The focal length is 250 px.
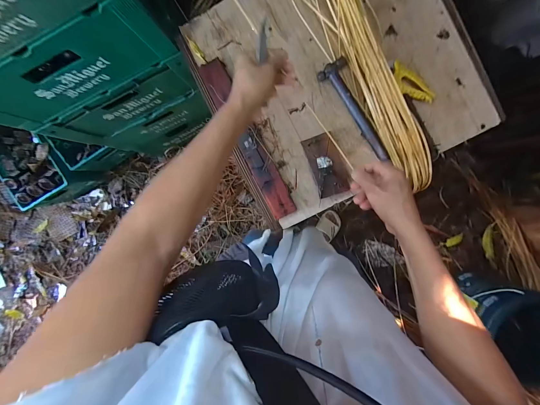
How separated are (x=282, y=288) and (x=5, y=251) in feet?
6.399

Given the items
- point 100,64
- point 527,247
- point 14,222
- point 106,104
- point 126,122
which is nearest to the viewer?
point 100,64

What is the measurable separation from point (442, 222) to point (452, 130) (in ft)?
2.882

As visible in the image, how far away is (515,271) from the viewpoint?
3.684 feet

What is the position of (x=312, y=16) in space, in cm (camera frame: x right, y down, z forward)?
(8.3, -36.4, 49.8)

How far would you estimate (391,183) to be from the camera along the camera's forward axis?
37.4cm

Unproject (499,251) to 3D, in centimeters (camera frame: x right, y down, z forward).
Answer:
(104.6, 22.5, 116.1)

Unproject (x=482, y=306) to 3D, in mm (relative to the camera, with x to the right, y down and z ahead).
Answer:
(748, 367, 897)

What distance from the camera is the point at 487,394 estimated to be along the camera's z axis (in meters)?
0.270

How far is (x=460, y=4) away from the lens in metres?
0.846

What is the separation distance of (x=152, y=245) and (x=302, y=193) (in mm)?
344

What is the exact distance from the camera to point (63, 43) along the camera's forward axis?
0.486 metres

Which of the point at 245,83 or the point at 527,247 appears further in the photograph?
the point at 527,247

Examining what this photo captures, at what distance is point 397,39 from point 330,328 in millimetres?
533

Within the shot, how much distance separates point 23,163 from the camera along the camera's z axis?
117.4cm

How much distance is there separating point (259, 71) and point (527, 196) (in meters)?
1.404

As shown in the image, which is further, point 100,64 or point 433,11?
point 100,64

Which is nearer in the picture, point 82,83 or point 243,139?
point 243,139

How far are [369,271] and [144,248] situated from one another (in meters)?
1.171

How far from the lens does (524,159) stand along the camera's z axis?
1.125 meters

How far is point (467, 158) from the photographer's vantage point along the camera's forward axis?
44.48 inches

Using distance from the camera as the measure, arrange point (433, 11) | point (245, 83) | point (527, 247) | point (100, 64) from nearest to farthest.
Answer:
1. point (245, 83)
2. point (433, 11)
3. point (100, 64)
4. point (527, 247)

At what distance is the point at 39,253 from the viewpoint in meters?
1.499
